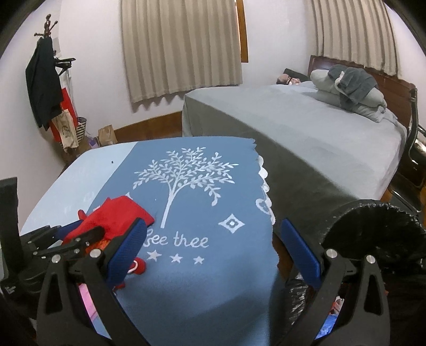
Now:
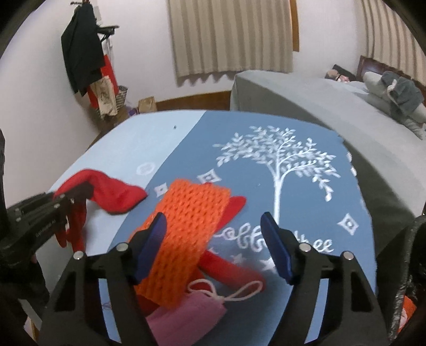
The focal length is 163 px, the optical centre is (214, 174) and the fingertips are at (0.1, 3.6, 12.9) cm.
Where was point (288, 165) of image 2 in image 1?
[185, 181]
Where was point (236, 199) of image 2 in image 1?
[136, 212]
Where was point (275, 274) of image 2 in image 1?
[155, 262]
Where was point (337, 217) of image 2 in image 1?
[220, 218]
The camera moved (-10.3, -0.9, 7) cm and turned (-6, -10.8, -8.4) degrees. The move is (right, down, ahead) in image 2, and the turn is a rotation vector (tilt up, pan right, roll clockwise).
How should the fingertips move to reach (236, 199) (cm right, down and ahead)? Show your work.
Match in image 1: (136, 212)
Lens distortion: too large to triangulate
Estimated depth ≈ 17.3 cm
Right of the camera = (x - centre x) × depth / focal length = (236 - 214) × 17.3 / 163 = 2.3 cm
Down from the camera = (y - centre y) × depth / focal length = (199 - 174) × 17.3 / 163 = 2.7 cm
Offset = (right, down, depth) - fingertips = (2.3, 2.7, 17.3) - (0.1, 3.6, 12.9) = (2.2, -0.9, 4.4) cm
Would the fingertips close on that exact spot? no
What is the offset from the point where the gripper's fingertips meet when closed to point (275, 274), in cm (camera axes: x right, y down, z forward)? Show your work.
Match in image 1: (155, 262)
Lens distortion: too large to triangulate
Estimated depth ≈ 11.6 cm
Right of the camera ≈ 5.4 cm
Down from the camera ≈ 8.8 cm
Offset = (right, down, depth) - fingertips = (5.4, 8.8, 11.6) - (0.1, 3.6, 12.9) = (5.3, 5.2, -1.3) cm
Would the fingertips close on that exact spot? no
